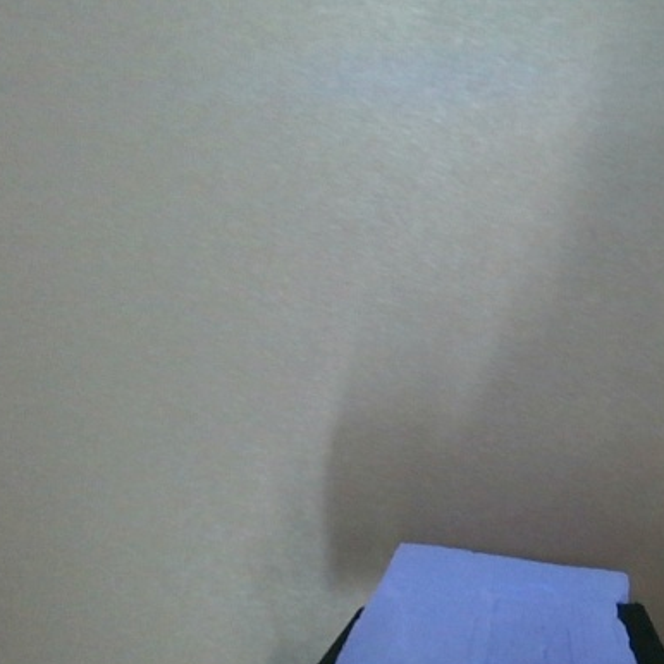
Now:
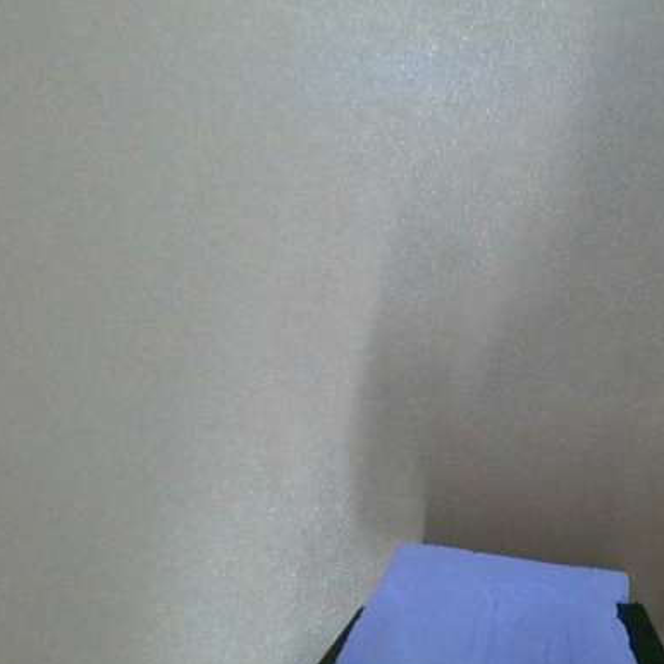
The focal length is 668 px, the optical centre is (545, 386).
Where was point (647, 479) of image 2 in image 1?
[646, 575]
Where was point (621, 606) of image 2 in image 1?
on the gripper
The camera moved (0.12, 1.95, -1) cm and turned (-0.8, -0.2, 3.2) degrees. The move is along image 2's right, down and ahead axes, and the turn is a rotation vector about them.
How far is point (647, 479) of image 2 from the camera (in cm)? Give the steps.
Same point in image 1: (646, 575)
Lens distortion: small
With the camera's turn undone = (646, 575) rotated by (0.8, 0.2, -3.2) degrees = (658, 559)
Shift in y = 559 - 479 = 80 px
Pixels from centre = 559 - 386 = 173 px
Depth = (focal length × move down - pixels from centre × move ahead) / shift = (668 × 1.95 - 173 × (-1)) / 80 = (1302.6 - (-173)) / 80 = 1475.6 / 80 = 18.4 cm
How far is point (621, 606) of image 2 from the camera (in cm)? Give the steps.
Same point in image 1: it moves with the camera, so can't triangulate
Depth ≈ 15.3 cm
